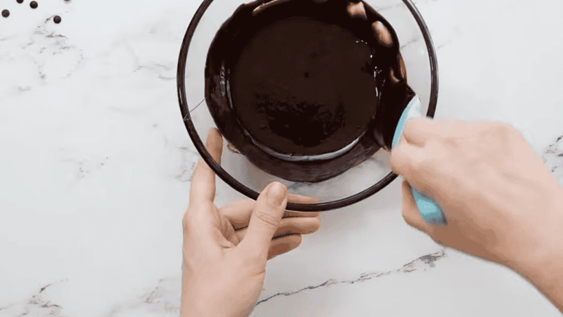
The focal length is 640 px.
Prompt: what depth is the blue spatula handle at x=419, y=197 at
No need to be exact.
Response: 42 cm.

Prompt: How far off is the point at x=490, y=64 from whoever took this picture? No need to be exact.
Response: 53 cm.

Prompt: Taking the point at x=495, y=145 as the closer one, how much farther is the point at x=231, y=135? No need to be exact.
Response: 8 cm.

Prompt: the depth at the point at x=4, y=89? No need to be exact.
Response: 54 cm.

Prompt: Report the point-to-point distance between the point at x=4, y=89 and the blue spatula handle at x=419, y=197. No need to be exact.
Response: 36 cm.

